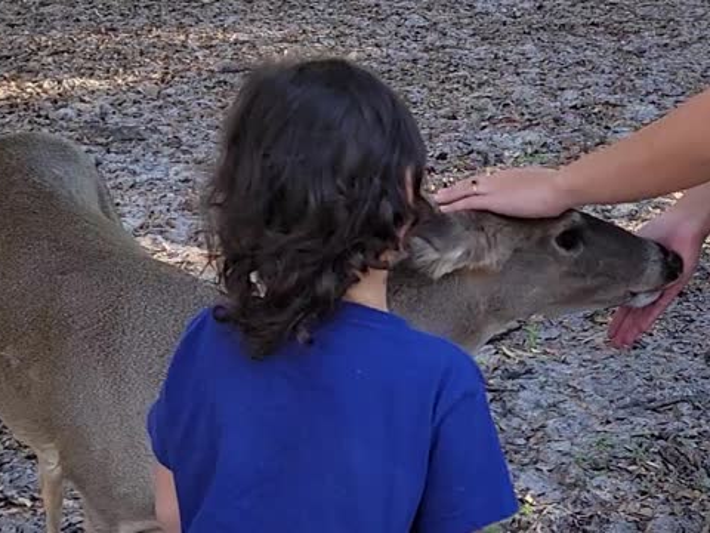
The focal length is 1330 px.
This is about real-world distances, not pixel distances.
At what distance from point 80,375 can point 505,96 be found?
4.97 meters

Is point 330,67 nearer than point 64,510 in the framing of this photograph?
Yes

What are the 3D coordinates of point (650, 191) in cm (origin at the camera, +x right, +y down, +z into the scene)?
(49, -13, 221)

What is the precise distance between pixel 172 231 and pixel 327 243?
4.29m

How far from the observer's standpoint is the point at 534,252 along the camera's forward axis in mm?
3308

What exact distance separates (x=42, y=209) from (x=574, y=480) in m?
1.86

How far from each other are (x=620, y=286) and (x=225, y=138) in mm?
1768

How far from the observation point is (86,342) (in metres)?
3.41

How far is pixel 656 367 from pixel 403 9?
5.77 metres

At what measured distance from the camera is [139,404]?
129 inches

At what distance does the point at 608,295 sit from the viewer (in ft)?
11.3

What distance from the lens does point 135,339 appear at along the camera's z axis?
3371 millimetres

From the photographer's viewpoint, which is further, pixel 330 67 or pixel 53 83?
pixel 53 83

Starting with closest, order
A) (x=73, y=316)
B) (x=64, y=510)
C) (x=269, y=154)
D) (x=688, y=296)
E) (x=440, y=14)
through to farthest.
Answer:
(x=269, y=154) < (x=73, y=316) < (x=64, y=510) < (x=688, y=296) < (x=440, y=14)

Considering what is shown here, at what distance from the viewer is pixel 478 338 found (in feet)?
11.2

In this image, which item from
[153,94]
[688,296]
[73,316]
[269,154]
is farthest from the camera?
[153,94]

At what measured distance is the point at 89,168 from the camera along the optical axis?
170 inches

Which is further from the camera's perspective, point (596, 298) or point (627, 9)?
point (627, 9)

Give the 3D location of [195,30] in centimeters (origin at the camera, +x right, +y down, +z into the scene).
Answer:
(-114, -169, 952)

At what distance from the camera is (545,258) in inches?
131

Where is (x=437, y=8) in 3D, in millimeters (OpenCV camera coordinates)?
(628, -1976, 10138)

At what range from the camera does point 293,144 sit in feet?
5.86

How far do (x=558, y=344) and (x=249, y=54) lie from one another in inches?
179
